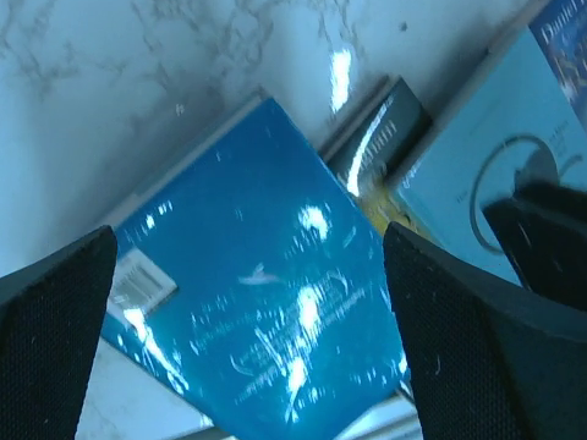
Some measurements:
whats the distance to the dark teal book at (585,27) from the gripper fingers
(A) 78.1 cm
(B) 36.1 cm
B
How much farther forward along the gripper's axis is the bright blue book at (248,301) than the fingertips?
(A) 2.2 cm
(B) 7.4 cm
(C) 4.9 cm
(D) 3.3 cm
D
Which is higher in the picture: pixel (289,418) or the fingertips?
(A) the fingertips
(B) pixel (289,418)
A
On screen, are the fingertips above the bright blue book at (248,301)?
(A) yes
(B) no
A
